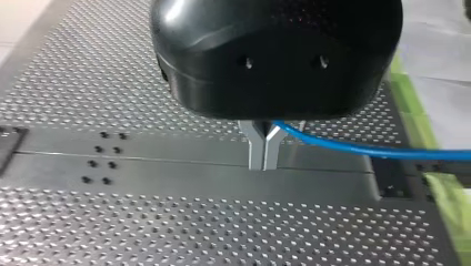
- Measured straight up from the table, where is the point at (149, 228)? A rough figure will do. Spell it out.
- zero centimetres
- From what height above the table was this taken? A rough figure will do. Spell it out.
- forty-four centimetres
